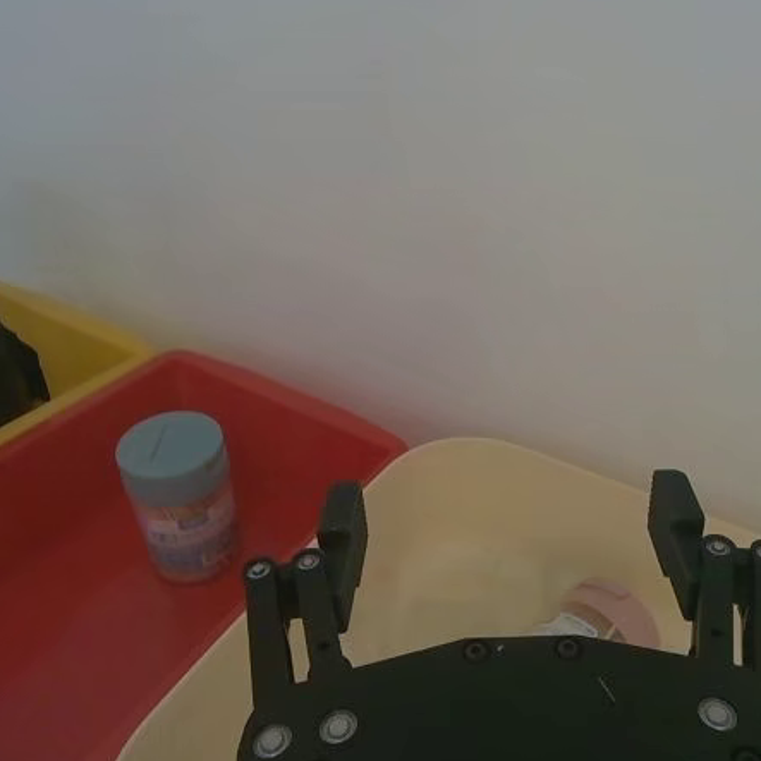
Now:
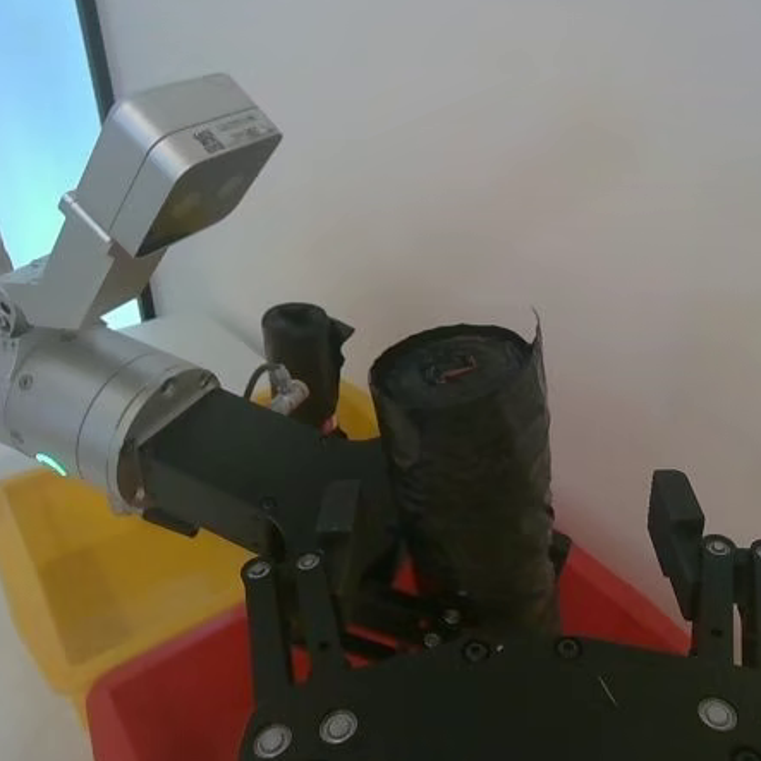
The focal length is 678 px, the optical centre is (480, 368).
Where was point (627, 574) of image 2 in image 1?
[339, 405]
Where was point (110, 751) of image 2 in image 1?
out of view
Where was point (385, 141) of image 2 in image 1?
out of view
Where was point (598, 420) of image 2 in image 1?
[279, 259]
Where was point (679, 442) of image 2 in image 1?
[351, 258]
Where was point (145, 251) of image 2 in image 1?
out of view
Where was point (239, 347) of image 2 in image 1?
out of view
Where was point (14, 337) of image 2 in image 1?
out of view
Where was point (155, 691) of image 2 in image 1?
out of view
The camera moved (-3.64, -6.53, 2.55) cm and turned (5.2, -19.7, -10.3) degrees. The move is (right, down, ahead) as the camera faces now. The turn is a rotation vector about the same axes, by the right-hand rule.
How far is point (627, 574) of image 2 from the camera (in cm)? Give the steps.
In image 1: (339, 405)
Lens distortion: small
With the camera's turn undone = (339, 405) rotated by (-5.2, 19.7, 10.3) degrees = (563, 462)
Parallax in y = 462 - 574 = -112 px
Pixels from centre = 462 - 368 = 94 px
Depth = (focal length · move down - pixels from centre · move ahead) / parallax = (678 · (-6.53) - 94 · 2.55) / (-112) = (-4427.34 - 239.7) / (-112) = -4667.04 / (-112) = 41.7 cm
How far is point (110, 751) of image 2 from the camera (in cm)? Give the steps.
In image 1: out of view, so can't triangulate
Depth ≈ 27.5 cm
